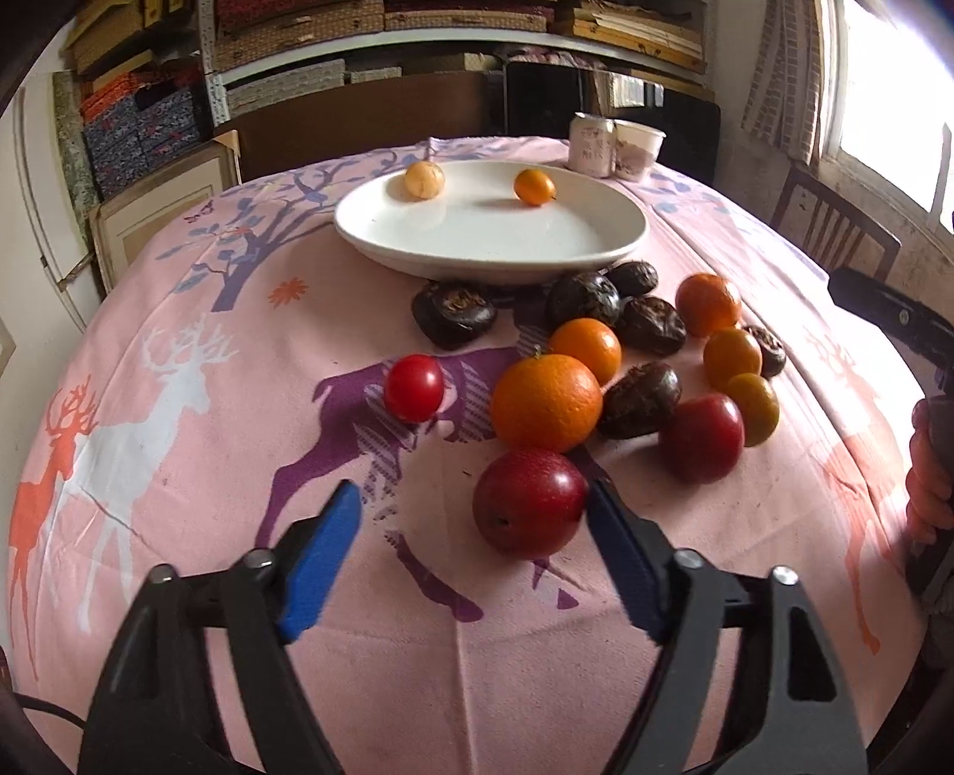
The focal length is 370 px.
**Question:** In standard image coordinates, where y grows downward, which of the red tomato at 415,380 or the paper cup has the larger y value?
**Answer:** The red tomato

**Question:** If only the left half of the picture were blacked out, would the paper cup be mostly blacked out too?
**Answer:** No

**Question:** Mirror this picture across its vertical midline: is the paper cup now right or left of centre?
**Answer:** Left

**Question:** Dragging both straight at the camera, does the dark red fruit at 531,493 reach it after the paper cup?
**Answer:** No

**Question:** Assuming they are the same real size, which would fill more of this camera's frame, the paper cup or the dark red fruit at 531,493?
**Answer:** The dark red fruit

